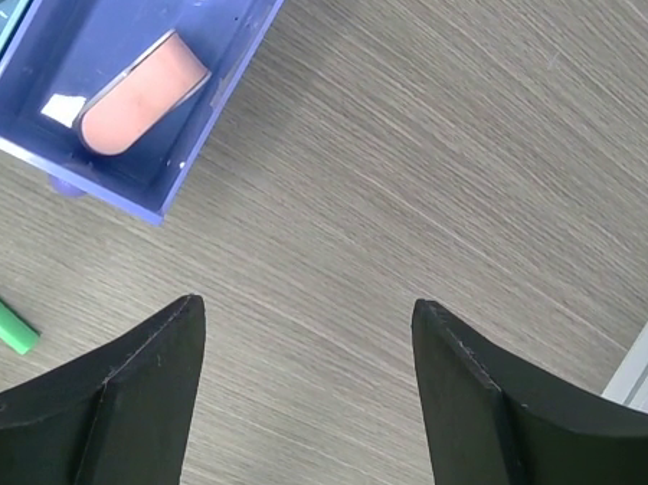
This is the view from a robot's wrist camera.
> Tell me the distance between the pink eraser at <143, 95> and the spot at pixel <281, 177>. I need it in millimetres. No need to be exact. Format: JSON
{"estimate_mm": 89}
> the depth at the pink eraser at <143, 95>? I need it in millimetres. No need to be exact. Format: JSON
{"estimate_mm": 239}
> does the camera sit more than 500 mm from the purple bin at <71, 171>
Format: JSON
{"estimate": false}
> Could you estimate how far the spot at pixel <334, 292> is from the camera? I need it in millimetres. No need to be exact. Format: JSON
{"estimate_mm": 327}
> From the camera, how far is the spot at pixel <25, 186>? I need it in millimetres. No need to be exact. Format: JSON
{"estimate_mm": 269}
